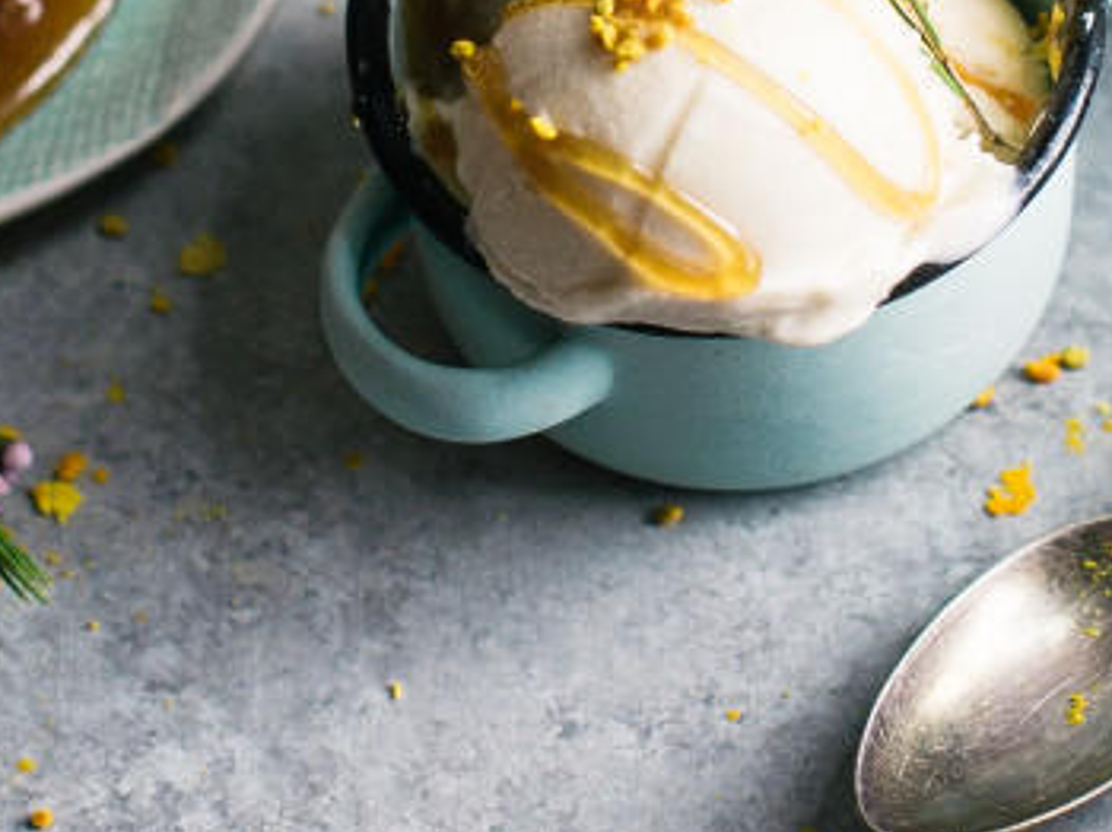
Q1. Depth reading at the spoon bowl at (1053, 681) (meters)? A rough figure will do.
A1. About 0.53 m from the camera.

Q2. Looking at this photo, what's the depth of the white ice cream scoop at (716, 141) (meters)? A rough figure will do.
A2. The depth is 0.49 m.

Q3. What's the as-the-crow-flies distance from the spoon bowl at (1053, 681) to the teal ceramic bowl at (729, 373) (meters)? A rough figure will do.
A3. Estimated: 0.06 m.

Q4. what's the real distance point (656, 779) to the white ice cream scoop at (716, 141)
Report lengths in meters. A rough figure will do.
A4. Straight line: 0.10 m.

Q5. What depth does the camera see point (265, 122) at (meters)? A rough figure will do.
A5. Looks like 0.60 m.

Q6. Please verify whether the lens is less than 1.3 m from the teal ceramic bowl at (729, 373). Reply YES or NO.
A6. YES

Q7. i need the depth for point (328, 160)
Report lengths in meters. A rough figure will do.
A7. Its depth is about 0.59 m.

